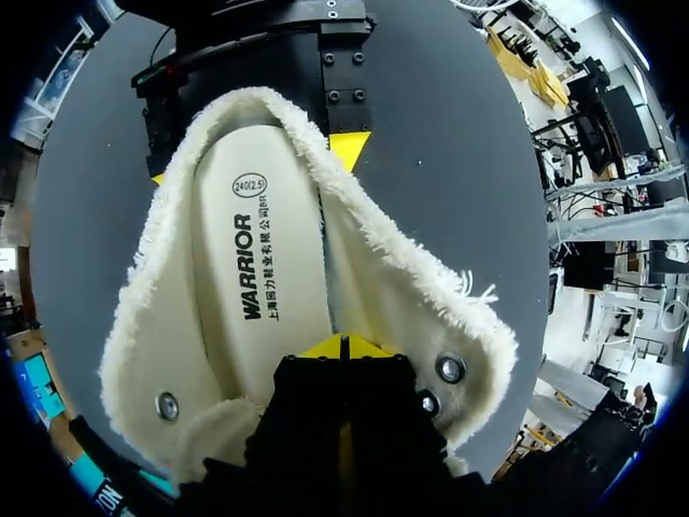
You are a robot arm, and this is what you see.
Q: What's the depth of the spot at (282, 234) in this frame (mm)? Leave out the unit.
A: 94
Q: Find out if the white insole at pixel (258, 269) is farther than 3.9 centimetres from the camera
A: Yes.
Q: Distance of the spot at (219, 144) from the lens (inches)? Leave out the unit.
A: 3.3
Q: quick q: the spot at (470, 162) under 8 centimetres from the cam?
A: No.
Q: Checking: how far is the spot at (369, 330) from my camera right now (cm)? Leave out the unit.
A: 9.5
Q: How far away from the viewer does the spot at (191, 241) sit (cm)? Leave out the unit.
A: 8.2
